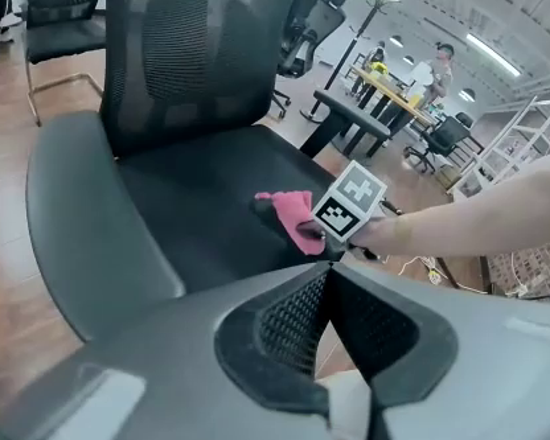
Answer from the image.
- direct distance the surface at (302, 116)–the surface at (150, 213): 1944 millimeters
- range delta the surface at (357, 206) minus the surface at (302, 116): -1657 millimeters
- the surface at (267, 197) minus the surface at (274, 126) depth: -1155 millimeters
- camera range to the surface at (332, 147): 1762 millimeters
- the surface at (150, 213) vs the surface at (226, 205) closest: the surface at (150, 213)
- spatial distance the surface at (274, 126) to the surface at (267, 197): 1374 millimeters
